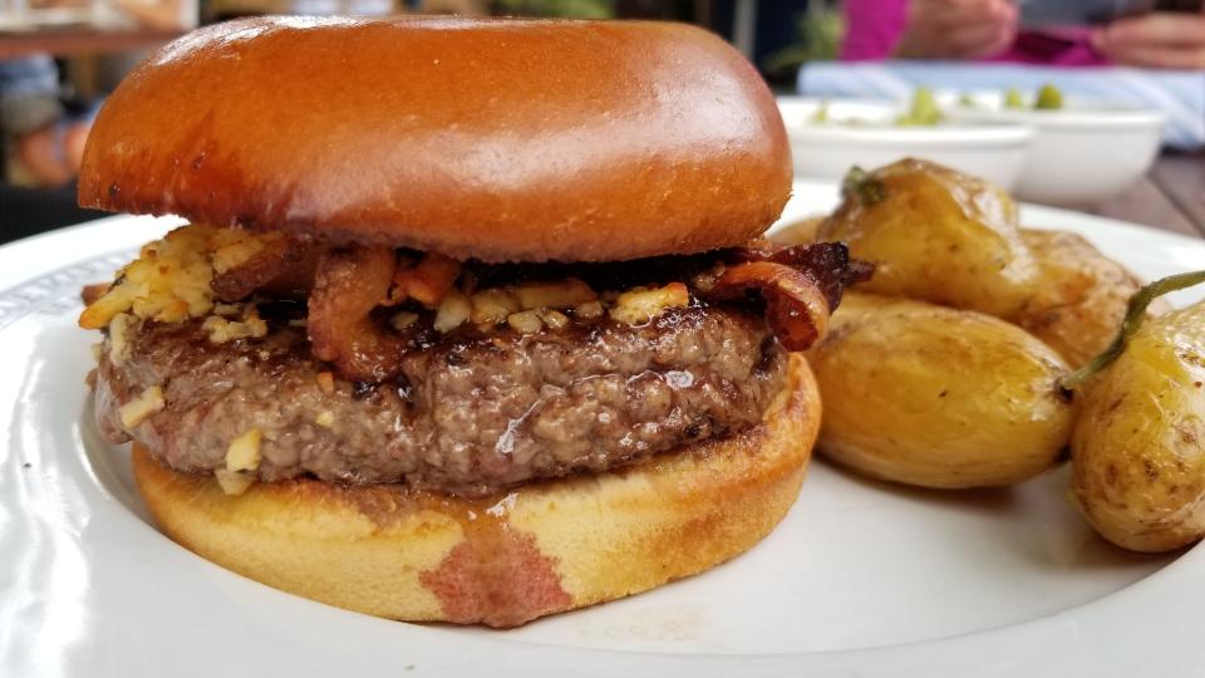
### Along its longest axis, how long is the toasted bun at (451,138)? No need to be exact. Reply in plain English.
4 in, roughly.

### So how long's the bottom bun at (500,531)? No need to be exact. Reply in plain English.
Best guess, 4 in.

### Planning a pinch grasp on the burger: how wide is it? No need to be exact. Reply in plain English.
5 in, roughly.

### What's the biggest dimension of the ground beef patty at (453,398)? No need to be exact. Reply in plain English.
It comes to about 4 in.

